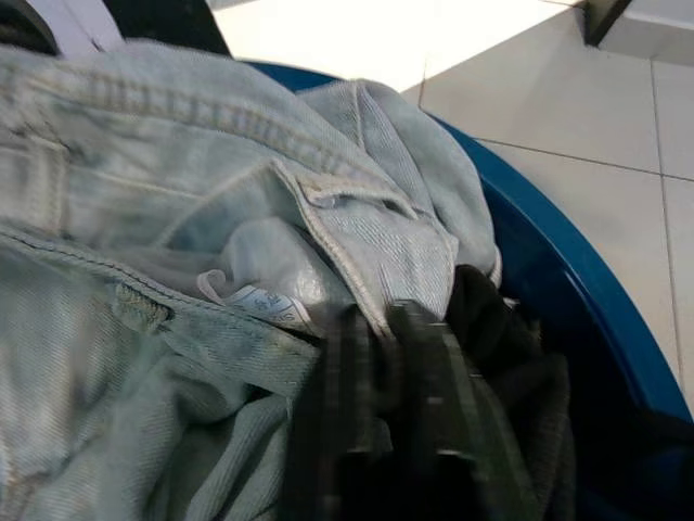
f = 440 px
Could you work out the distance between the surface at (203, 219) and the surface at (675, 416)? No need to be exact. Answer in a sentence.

In the real scene, the surface at (203, 219) and the surface at (675, 416) are separated by 6 inches, point to point.

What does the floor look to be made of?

Pale tiles

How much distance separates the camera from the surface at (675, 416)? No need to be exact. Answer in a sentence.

The camera sees the surface at (675, 416) at a depth of 5 inches.

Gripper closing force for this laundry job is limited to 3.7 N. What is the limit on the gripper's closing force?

The closing force is limited to 3.7 N.

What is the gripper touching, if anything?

It appears to be gripping the edge of the faded, light-coloured clothing in front of it.

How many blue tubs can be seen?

There is one blue tub.

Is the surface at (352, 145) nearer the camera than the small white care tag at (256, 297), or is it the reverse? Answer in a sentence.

Of the small white care tag at (256, 297) and the surface at (352, 145), the one nearer the lens is the small white care tag at (256, 297).

